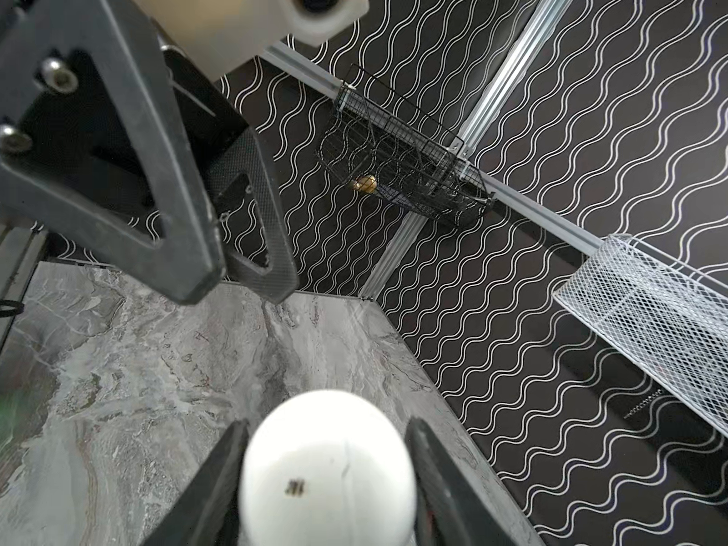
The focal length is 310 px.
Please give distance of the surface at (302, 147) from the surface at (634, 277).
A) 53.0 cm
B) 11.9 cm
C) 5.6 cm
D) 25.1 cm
A
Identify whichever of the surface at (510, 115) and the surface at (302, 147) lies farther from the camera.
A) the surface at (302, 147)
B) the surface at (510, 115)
B
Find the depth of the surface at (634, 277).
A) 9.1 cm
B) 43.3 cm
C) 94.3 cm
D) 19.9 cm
B
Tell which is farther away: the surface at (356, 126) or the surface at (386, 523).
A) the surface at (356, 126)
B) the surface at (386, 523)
A
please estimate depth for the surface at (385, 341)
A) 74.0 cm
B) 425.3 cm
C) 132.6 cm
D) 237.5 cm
A
